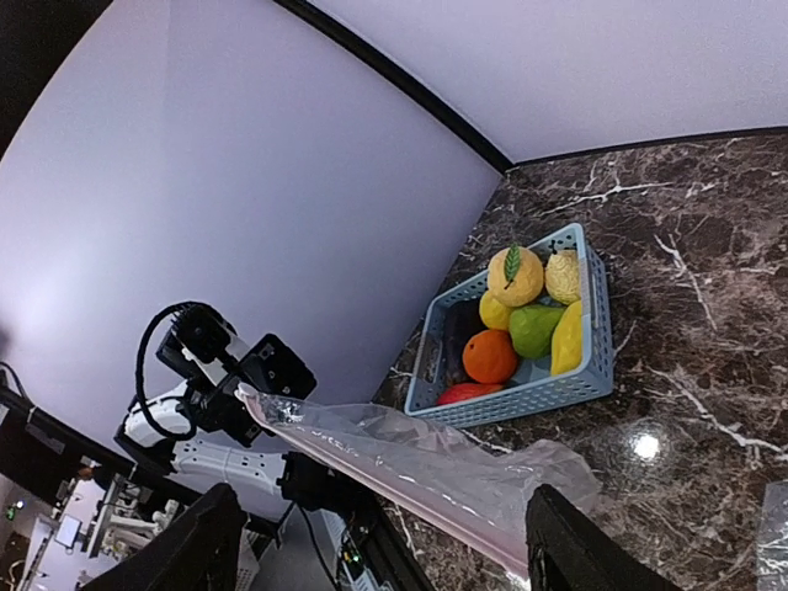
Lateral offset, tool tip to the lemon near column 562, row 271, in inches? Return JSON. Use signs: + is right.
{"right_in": 8}
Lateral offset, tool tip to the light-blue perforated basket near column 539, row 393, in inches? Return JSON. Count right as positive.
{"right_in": 7}
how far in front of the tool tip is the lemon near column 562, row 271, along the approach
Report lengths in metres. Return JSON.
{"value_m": 0.38}
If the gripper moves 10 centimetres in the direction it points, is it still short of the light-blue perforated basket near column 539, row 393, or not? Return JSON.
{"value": true}
